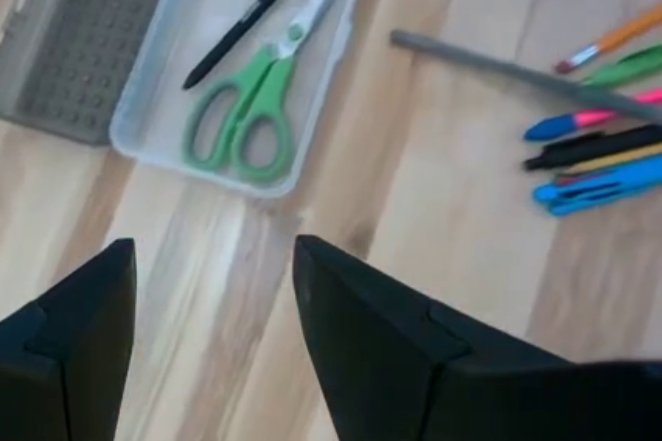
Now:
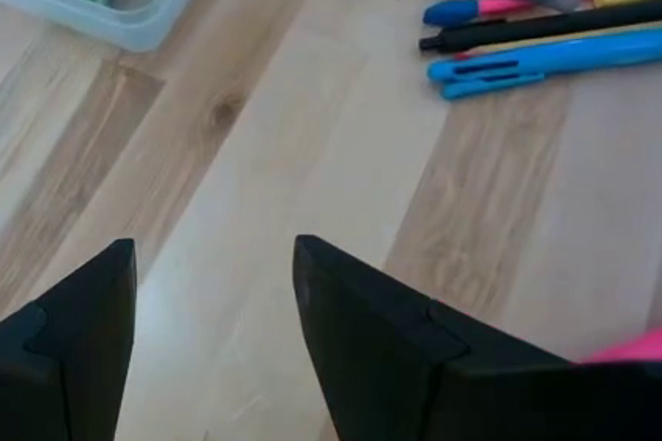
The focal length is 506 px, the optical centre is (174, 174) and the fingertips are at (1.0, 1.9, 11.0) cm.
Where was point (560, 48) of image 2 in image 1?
[659, 165]
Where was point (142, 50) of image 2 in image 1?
[279, 195]
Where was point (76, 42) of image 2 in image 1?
[220, 188]
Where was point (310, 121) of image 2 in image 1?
[434, 244]
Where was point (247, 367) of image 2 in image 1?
out of view
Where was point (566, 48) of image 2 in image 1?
out of view
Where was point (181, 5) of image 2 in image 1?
[305, 154]
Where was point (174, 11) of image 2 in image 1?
[302, 163]
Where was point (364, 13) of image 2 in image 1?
[466, 132]
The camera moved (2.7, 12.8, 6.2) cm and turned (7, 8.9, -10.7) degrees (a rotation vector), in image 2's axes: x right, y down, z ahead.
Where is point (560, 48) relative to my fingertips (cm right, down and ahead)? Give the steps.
Match in image 1: (659, 165)
Lens distortion: small
Without the rotation = (659, 165) rotated by (-7, -8.9, 10.7) degrees = (522, 298)
Shift in y = 298 - 48 = 250 px
Pixels from centre = 298 - 174 = 124 px
Depth = (focal length * move down - pixels from centre * move ahead) / shift = (506 * 12.8 - 124 * 6.2) / 250 = (6476.8 - 768.8) / 250 = 5708 / 250 = 22.8 cm
Right of the camera ~ 17.7 cm
Down from the camera ~ -5.8 cm
Offset = (right, down, depth) - fingertips = (17.7, -5.8, 22.8) - (1.0, 1.9, 11.0) = (16.7, -7.7, 11.8) cm
If I closed now, would that point be between the fingertips? no
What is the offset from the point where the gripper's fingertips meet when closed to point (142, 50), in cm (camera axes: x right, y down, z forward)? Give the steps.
Match in image 1: (279, 195)
Lens distortion: small
Without the rotation = (279, 195) rotated by (-7, -8.9, 10.7) degrees = (189, 268)
Shift in y = 268 - 50 = 218 px
Pixels from centre = 268 - 174 = 94 px
Depth = (focal length * move down - pixels from centre * move ahead) / shift = (506 * 12.8 - 94 * 6.2) / 218 = (6476.8 - 582.8) / 218 = 5894 / 218 = 27.0 cm
Right of the camera = (x - centre x) * depth / focal length = (142 - 174) * 27.0 / 506 = -1.7 cm
Down from the camera = (y - centre y) * depth / focal length = (50 - 174) * 27.0 / 506 = -6.6 cm
Offset = (right, down, depth) - fingertips = (-1.7, -6.6, 27.0) - (1.0, 1.9, 11.0) = (-2.7, -8.5, 16.0) cm
If I closed now, would that point be between the fingertips? no
